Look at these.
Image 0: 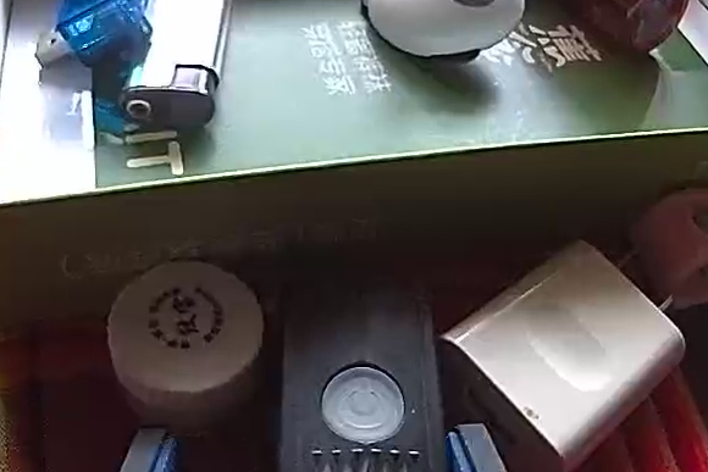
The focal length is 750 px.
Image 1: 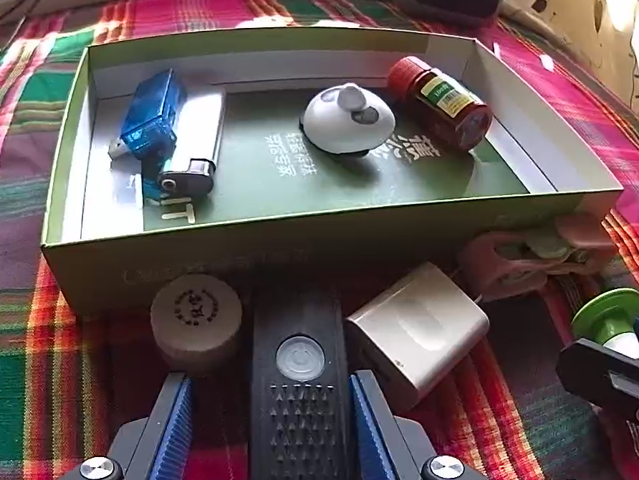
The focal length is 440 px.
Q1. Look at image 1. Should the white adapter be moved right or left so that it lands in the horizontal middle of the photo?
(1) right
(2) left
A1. (2) left

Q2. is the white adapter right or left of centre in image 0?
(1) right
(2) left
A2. (1) right

